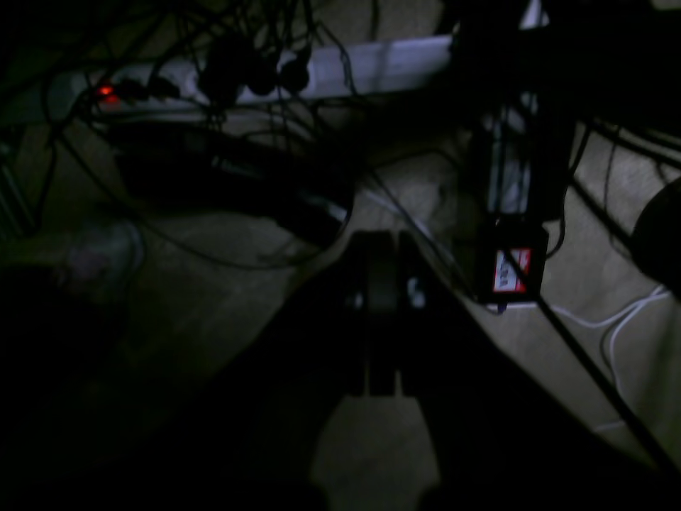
Prompt: How far away from the viewer does pixel (196, 49) sit in millimetres? Digits only.
Response: 495

Prompt: distance camera pixel (255, 94)
Use millimetres. Digits only.
Response: 489

Prompt: Please tell me whether pixel (362, 467) or pixel (509, 321) is farther from the camera.
Response: pixel (362, 467)

Prompt: How much distance lies between pixel (255, 94) and pixel (362, 467), point to point in millimetres? Digits only.
Response: 858

Prompt: What is the true 3D distance from pixel (196, 56) to pixel (196, 49) in millimetres? Digits only.
Response: 14

Prompt: between pixel (196, 56) and pixel (608, 334) which is further from camera
Response: pixel (608, 334)

Prompt: How far back from the lens is pixel (519, 199) in millimetres? Digits only.
Response: 513

Prompt: Measure the straight-line distance from pixel (509, 321) to pixel (519, 199). Use millimetres. Digits only.
Response: 320

